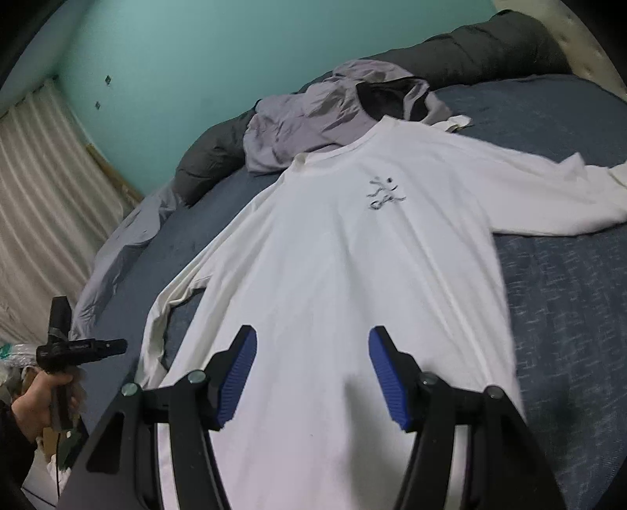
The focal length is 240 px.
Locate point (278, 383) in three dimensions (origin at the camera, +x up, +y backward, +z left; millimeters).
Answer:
(-96, -191, 29)

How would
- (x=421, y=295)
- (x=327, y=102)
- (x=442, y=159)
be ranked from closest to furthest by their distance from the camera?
(x=421, y=295) < (x=442, y=159) < (x=327, y=102)

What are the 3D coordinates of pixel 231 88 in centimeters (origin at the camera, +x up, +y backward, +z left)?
(89.6, -88.2, 39.9)

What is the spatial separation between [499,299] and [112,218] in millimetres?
2080

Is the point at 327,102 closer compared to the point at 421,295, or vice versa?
the point at 421,295

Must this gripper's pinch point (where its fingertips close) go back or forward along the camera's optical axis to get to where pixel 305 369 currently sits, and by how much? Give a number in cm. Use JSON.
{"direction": "forward", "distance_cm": 5.9}

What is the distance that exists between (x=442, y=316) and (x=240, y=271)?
27.8cm

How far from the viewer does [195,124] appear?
3.475 ft

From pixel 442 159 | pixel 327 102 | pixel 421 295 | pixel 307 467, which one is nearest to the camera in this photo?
pixel 307 467

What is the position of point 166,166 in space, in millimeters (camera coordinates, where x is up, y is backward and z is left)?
(708, -1300, 981)

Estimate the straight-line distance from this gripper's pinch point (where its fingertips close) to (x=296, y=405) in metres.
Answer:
0.080

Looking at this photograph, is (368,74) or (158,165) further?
(158,165)

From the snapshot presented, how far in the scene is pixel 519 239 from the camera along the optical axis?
160 millimetres

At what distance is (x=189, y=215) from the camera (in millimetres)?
882

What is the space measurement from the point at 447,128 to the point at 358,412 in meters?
0.441

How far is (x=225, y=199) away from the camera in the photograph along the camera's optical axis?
0.719 metres

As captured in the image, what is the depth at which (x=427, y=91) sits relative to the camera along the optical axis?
0.371 m

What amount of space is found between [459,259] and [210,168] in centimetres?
97.4

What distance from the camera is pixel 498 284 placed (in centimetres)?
14.5

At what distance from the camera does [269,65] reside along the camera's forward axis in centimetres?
77.7

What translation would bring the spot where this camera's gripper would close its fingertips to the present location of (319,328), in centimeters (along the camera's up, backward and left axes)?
(-1.4, -8.1, -0.5)

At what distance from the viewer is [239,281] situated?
33.1 cm

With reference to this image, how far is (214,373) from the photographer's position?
0.262ft

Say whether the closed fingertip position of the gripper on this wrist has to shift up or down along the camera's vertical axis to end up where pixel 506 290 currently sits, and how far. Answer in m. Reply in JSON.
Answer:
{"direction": "up", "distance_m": 0.021}

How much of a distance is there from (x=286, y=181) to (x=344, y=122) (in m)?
0.188

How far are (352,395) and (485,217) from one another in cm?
19.9

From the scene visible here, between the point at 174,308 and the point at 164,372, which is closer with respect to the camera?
the point at 164,372
